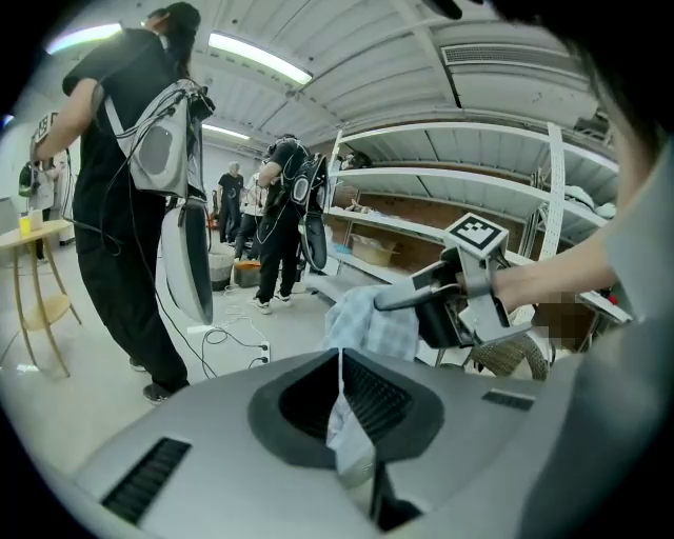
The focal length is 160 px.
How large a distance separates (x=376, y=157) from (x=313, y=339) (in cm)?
217.3

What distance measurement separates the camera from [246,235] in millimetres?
2181

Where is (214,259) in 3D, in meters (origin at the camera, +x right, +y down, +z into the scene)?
(-1.138, -0.118, 1.245)

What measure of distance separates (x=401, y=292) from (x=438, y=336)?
3.35 inches

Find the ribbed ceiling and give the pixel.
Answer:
[358,37]

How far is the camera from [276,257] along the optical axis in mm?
1223

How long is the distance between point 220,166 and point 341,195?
14.447ft

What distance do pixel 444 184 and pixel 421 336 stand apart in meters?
1.389

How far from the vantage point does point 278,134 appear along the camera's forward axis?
3.220 metres

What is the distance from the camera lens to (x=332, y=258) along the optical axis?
8.267ft

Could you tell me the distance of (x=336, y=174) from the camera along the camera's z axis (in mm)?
1583

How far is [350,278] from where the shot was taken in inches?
90.88

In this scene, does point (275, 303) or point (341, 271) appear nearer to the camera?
point (275, 303)

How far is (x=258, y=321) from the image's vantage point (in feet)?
3.943

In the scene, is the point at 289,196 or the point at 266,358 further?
the point at 289,196

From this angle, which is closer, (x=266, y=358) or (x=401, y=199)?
(x=266, y=358)

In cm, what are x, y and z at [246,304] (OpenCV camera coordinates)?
(-86.1, 30.7, 136.8)

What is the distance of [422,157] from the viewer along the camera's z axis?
1.396m
